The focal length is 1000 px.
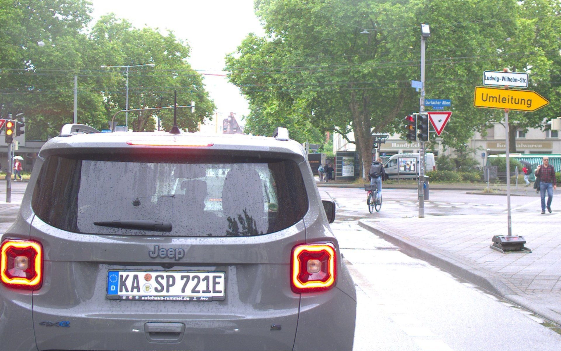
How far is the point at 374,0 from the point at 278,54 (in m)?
8.90

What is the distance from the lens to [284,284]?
14.6ft

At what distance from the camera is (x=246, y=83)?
76927 millimetres

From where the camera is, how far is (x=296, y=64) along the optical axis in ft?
235

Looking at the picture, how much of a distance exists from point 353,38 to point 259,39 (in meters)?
9.46

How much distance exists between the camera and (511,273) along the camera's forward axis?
1343cm

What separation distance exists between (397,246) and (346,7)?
52.7m

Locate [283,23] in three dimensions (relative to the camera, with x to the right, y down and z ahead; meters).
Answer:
(0.37, -10.61, 72.08)

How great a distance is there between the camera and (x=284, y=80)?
259ft

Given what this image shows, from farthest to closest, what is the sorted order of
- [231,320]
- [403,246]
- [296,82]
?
[296,82] > [403,246] > [231,320]

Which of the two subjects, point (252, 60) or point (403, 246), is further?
point (252, 60)

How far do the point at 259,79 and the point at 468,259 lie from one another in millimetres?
59554

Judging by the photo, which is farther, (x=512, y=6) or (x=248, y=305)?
(x=512, y=6)

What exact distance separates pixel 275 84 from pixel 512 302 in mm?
62991

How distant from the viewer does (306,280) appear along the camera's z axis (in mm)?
4536

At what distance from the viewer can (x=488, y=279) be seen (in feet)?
42.8

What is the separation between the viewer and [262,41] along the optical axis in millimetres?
76936

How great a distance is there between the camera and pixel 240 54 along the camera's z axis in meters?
75.8

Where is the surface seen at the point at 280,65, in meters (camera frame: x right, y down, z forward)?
(0.15, -7.72, 73.59)

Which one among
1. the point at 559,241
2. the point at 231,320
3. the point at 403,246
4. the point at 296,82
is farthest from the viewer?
the point at 296,82

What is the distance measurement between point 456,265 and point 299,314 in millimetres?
11098

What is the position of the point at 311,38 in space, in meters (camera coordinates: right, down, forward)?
(2.38, -9.67, 72.91)
